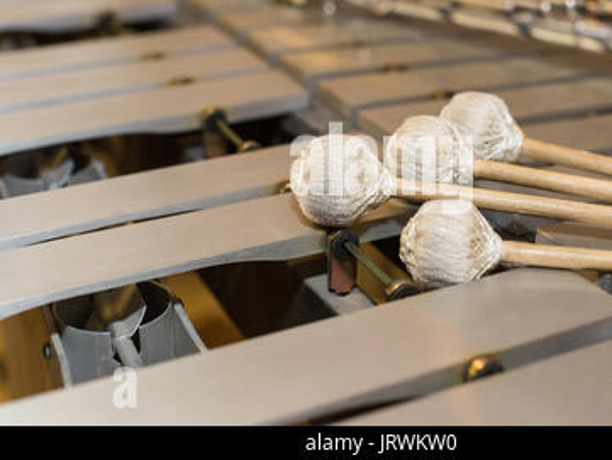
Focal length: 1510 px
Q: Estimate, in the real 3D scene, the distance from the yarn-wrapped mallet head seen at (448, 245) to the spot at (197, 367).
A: 4 inches
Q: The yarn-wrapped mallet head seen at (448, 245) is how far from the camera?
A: 20 inches
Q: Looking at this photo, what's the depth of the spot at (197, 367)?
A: 18 inches
